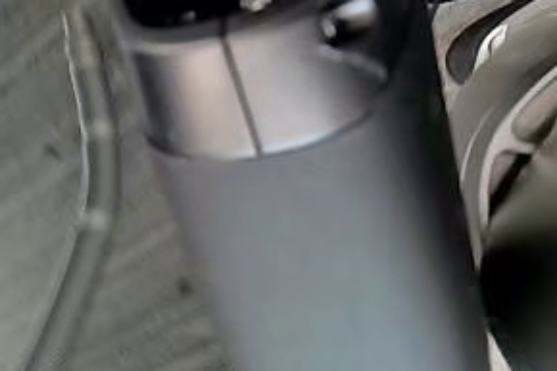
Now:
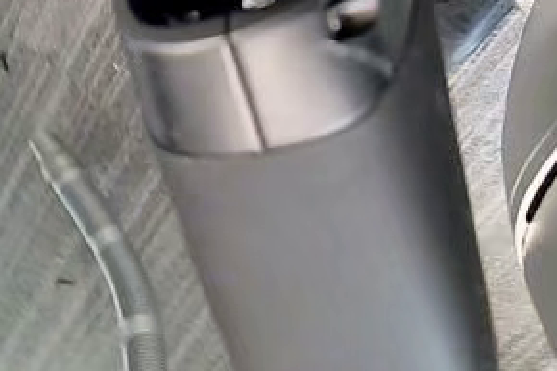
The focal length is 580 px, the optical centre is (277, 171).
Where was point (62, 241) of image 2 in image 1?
[63, 114]
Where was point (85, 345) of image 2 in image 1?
[49, 213]
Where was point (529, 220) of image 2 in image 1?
moved
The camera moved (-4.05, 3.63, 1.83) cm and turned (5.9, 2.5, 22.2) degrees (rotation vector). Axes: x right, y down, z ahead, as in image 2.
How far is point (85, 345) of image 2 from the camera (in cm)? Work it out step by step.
Match in image 1: (49, 213)
Lens distortion: small
With the camera's turn undone = (49, 213) rotated by (-5.9, -2.5, -22.2) degrees = (61, 365)
Parallax in x = 61 - 85 = -24 px
Pixels from centre = 61 - 277 = -216 px
Depth = (focal length · move right - pixels from centre · move ahead) / parallax = (580 · (-4.05) - (-216) · 1.83) / (-24) = (-2349 - (-395.28)) / (-24) = -1953.72 / (-24) = 81.4 cm
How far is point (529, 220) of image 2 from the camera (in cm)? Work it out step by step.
Match in image 1: it moved, so can't triangulate
Estimated depth ≈ 12.8 cm
